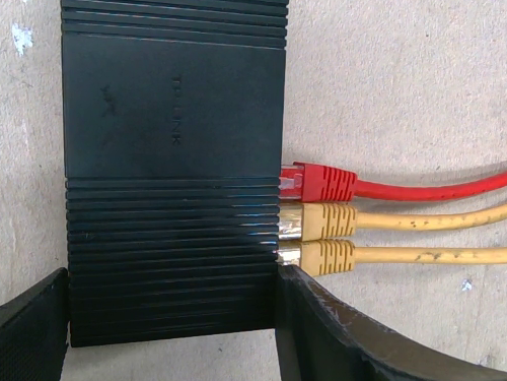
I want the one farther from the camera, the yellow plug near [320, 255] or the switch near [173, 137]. yellow plug
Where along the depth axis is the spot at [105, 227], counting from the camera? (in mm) 118
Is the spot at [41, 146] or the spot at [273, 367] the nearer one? spot at [41, 146]
